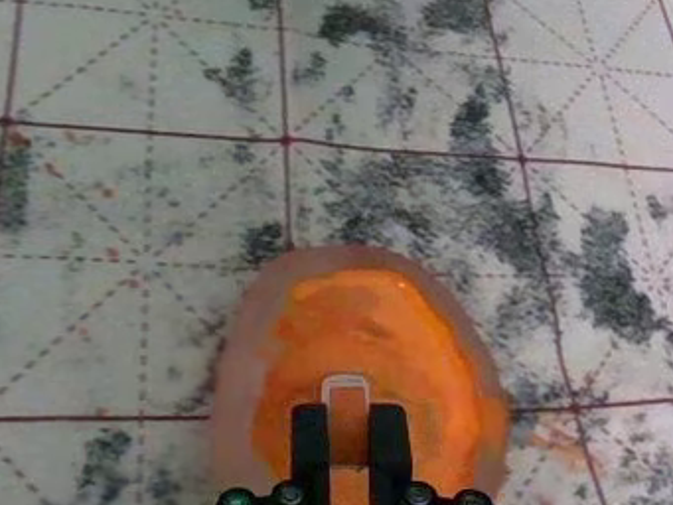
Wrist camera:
Of the two, the dish @ (247, 377) and the block @ (350, 391), the one nearest the camera is the block.
Subtracting the depth of the point at (42, 438) from that of the point at (421, 99) gives 8.5 cm.
The camera is separated from the point at (182, 310) by 25.3 cm.
From where the picture was taken, the point at (427, 405) is about 24.9 cm away.
The scene depth at the point at (531, 91) is 32.9 cm.
